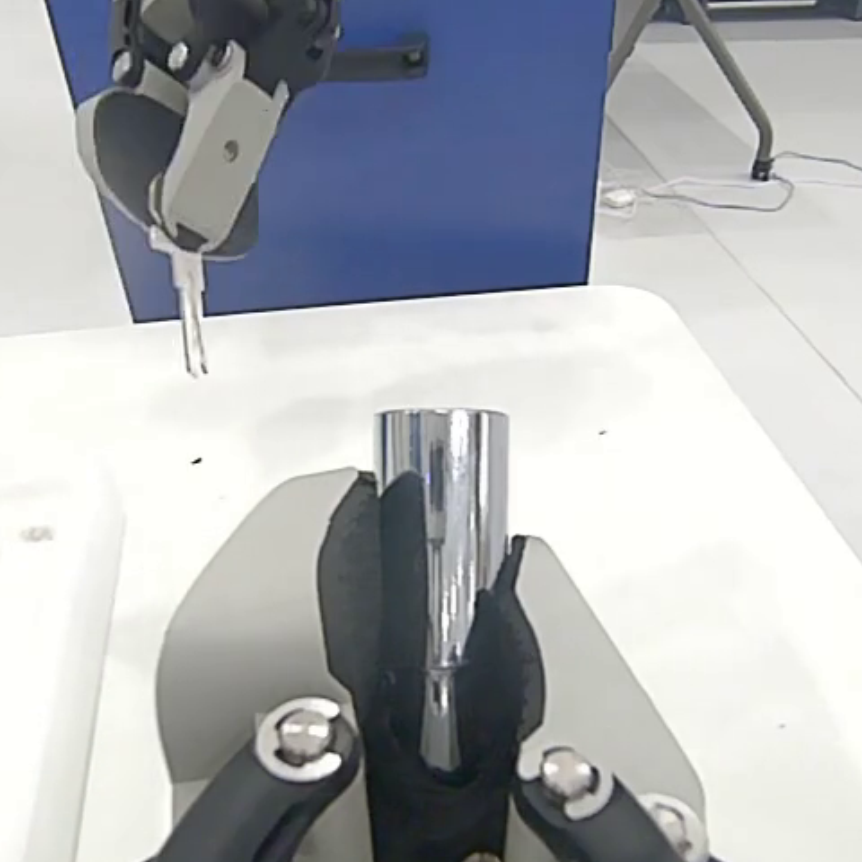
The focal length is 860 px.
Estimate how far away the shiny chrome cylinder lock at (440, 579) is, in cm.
11.6
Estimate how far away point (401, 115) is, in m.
0.643
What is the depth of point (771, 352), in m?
1.808
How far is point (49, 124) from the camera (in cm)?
292.8
